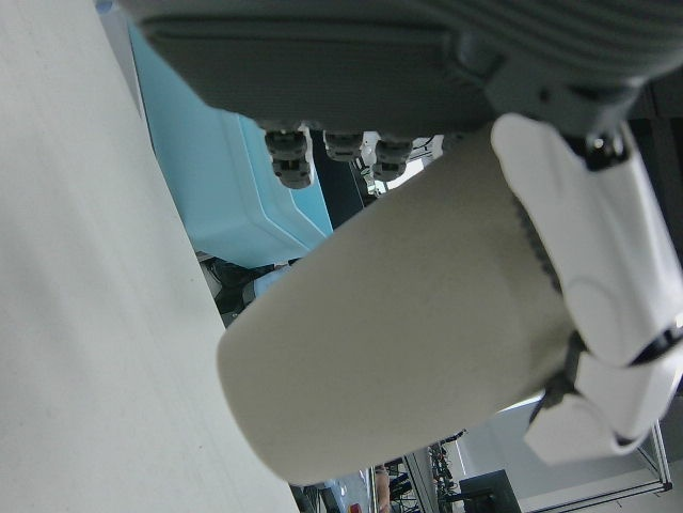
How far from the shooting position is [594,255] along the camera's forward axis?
7.7 cm

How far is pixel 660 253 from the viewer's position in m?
0.075

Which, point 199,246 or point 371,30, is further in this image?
point 199,246

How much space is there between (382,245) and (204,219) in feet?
1.377

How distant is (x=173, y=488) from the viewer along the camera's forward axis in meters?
0.356

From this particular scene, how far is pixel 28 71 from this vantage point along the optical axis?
0.341 metres

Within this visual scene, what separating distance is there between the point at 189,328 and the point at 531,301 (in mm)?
397

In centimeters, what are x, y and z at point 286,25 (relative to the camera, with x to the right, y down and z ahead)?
(-0.9, -3.5, 7.5)

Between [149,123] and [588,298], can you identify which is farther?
[149,123]

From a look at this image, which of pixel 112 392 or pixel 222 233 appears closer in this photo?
pixel 112 392

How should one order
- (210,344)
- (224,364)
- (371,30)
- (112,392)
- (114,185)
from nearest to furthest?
(371,30)
(224,364)
(112,392)
(114,185)
(210,344)

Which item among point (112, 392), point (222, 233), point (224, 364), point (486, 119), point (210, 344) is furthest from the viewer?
point (222, 233)

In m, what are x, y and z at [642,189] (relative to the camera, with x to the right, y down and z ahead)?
(0.044, -0.009, 0.072)

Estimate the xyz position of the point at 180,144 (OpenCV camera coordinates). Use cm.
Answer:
(-17.0, -11.4, 51.6)

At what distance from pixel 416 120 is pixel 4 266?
0.271 metres

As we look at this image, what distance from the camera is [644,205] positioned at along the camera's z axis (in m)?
0.072

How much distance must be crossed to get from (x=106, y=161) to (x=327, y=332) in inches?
13.86

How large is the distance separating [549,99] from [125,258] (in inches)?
14.76

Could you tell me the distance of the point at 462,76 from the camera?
0.080m

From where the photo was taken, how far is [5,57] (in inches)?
12.73

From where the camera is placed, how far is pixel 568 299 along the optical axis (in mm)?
85

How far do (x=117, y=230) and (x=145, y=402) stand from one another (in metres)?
0.134

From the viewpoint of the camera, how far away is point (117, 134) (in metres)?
0.434
